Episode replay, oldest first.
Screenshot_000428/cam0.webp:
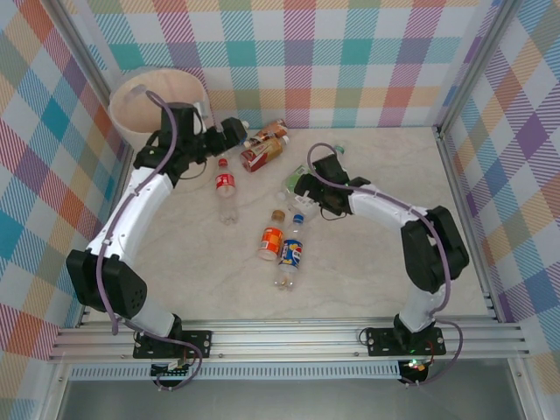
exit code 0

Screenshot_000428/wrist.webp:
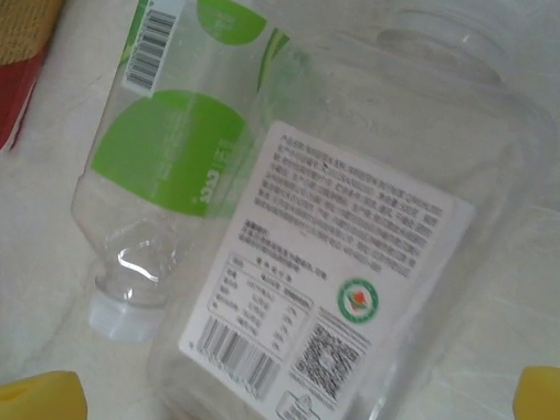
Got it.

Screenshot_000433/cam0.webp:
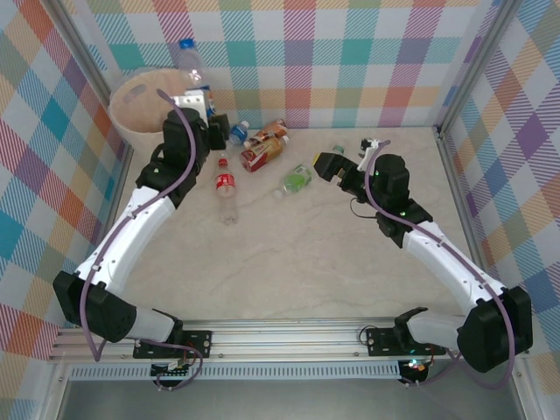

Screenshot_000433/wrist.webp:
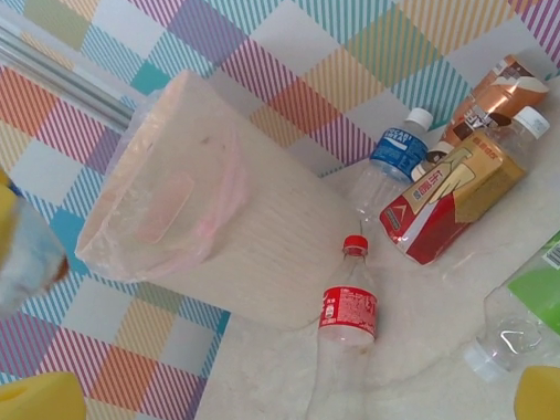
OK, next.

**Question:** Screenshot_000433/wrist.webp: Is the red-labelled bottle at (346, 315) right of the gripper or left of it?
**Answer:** Right

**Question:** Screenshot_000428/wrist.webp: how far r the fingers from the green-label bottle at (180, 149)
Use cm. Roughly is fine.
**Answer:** 9 centimeters

